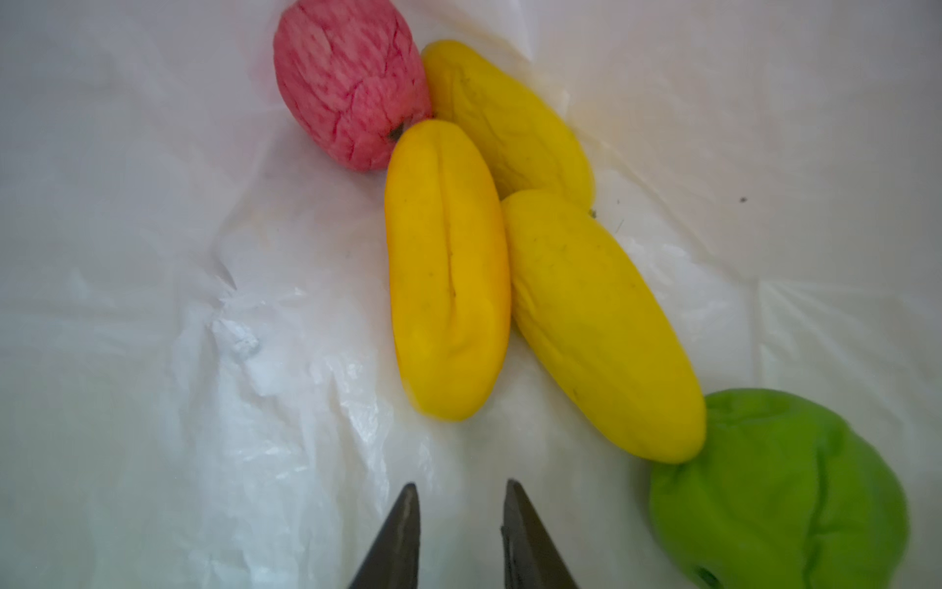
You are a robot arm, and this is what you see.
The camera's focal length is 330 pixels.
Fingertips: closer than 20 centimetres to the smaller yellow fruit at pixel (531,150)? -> yes
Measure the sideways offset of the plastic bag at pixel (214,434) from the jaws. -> Maybe 9 centimetres left.
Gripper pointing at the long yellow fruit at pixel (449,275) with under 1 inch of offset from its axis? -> no
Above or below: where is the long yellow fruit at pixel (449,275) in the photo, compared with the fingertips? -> In the photo, the long yellow fruit at pixel (449,275) is above the fingertips.
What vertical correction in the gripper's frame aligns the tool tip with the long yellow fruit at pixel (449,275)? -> Move 4 centimetres up.
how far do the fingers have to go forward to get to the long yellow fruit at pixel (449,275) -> 5 centimetres from the fingertips.
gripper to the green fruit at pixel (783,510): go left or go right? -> Right, no doubt.
